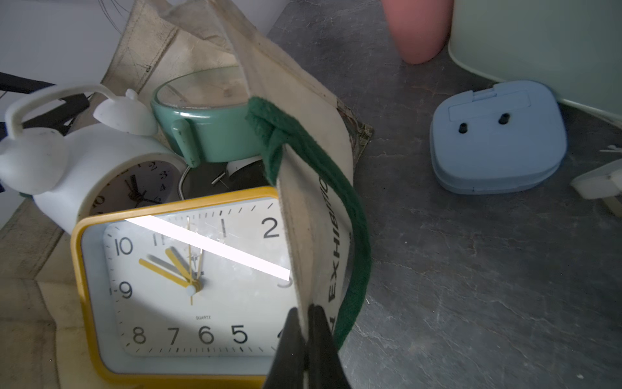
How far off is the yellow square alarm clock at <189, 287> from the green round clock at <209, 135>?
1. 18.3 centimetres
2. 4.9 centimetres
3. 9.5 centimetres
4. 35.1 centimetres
3. 9.5 centimetres
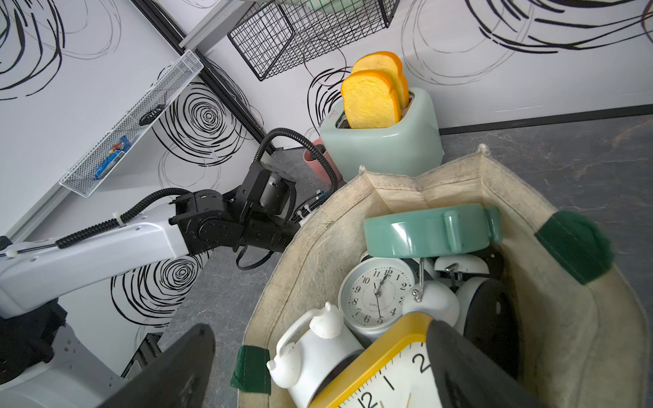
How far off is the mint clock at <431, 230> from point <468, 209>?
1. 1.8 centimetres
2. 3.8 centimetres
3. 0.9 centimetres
2. 3.8 centimetres
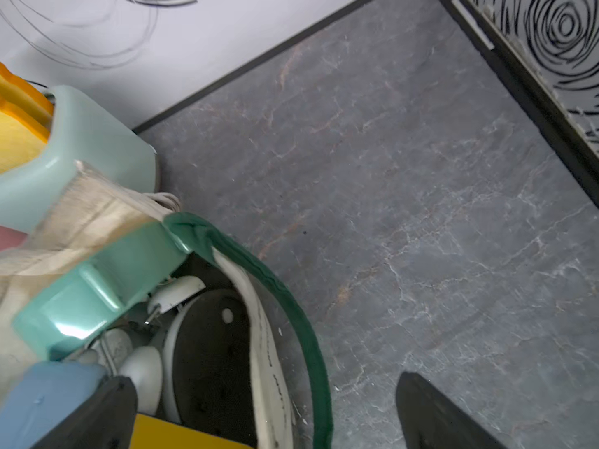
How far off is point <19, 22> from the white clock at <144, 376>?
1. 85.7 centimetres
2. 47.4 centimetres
2. 47.4 centimetres
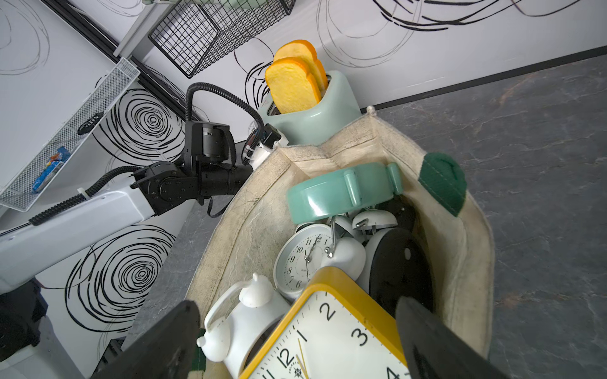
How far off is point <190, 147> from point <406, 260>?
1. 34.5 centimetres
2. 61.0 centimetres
1. 34.5 centimetres
